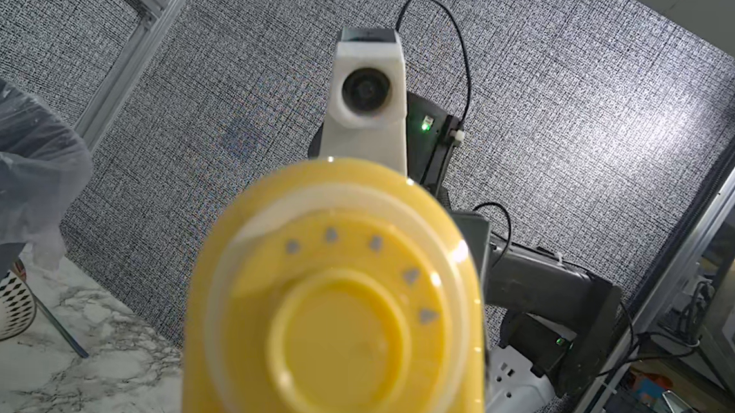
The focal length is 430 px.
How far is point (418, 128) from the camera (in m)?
0.292
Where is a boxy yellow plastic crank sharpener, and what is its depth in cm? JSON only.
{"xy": [338, 363], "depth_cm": 6.2}
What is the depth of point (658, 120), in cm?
71.6
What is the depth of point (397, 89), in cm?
18.9
